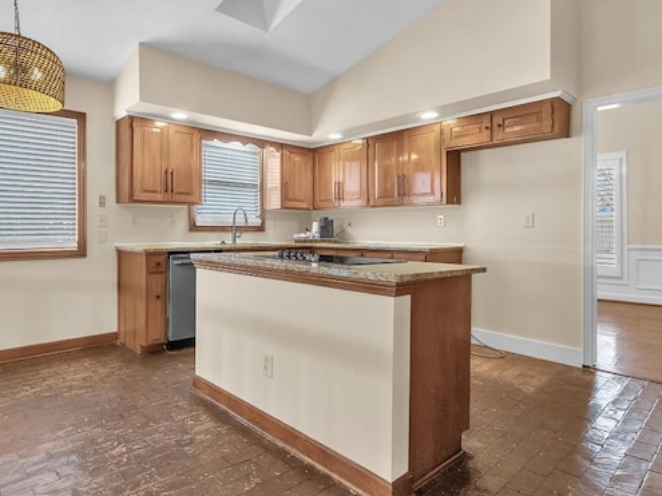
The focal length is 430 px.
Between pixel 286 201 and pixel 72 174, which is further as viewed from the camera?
pixel 286 201

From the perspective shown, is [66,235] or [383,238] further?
[383,238]

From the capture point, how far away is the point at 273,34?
3834 mm

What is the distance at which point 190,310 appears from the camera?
3.94 meters

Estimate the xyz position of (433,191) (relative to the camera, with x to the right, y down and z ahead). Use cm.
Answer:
(99, -55, 428)

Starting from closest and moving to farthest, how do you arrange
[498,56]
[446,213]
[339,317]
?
[339,317]
[498,56]
[446,213]

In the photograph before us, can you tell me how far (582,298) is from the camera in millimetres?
3676

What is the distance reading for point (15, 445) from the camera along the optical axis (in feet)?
6.89

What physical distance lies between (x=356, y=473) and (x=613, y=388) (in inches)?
90.4

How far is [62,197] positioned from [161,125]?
1137 millimetres

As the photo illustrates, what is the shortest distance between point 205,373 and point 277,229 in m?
2.91

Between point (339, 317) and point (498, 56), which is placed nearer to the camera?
point (339, 317)

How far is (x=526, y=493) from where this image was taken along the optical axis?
187cm

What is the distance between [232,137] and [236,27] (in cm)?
134

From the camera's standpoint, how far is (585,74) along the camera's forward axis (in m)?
3.63

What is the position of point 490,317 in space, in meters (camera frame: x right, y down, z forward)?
(1.51, 0.67, 4.23)

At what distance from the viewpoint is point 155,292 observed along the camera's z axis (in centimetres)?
374

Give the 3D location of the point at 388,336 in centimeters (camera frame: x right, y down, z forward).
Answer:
(22, 35, 172)

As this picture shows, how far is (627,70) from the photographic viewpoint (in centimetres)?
347

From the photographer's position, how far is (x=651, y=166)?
6.24 meters

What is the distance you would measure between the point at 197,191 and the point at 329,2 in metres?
2.13

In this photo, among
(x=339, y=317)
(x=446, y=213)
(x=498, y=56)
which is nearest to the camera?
(x=339, y=317)

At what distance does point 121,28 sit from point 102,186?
4.71ft
